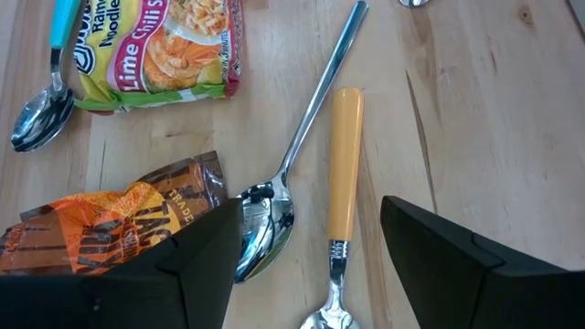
If I drew a straight line from the orange-brown snack bag located at <101, 227> to the yellow-handled spoon located at <340, 196>, how long would it be? -> My estimate is 14.4 centimeters.
Which of the spot at pixel <276, 83> and the yellow-handled spoon located at <340, 196> is at the front, depth-wise? -> The yellow-handled spoon located at <340, 196>, by the look of it.
Estimate the real-world distance between the spot at pixel <366, 128> and the spot at pixel <513, 296>. -> I'd say 14.5 centimeters.
Which has the larger distance to the camera, the spot at pixel <513, 296> or the orange-brown snack bag located at <101, 227>? -> The orange-brown snack bag located at <101, 227>, by depth.
What's the depth of the spot at pixel <366, 128> in this frame? -> About 18.9 centimeters from the camera.
What's the camera depth reading for the spot at pixel <93, 140>? -> 20.8 centimeters from the camera.
